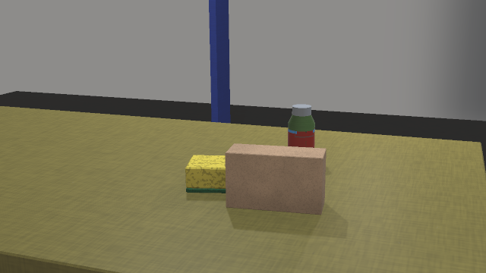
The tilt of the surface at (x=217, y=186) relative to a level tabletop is 88 degrees.
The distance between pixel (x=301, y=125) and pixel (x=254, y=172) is 8.1 inches.
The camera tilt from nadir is 75 degrees.
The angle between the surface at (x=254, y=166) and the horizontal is 90 degrees.
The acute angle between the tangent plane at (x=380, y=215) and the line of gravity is 90 degrees.
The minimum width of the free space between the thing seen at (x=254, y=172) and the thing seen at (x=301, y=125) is 6.2 inches.
